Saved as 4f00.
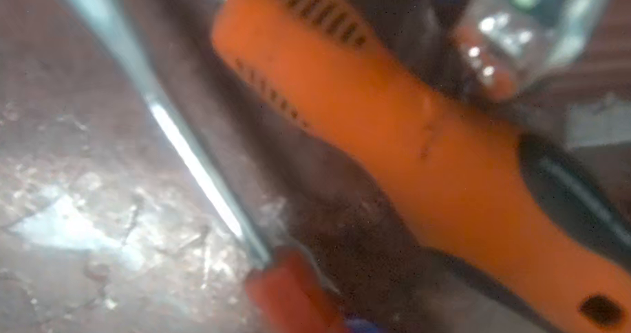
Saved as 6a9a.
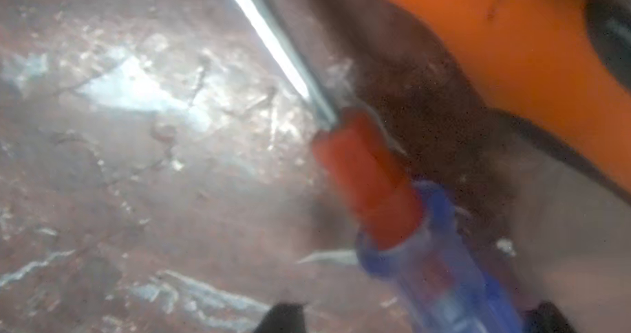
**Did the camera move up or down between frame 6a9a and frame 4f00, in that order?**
up

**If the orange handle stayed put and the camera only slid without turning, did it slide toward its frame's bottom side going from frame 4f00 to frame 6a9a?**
yes

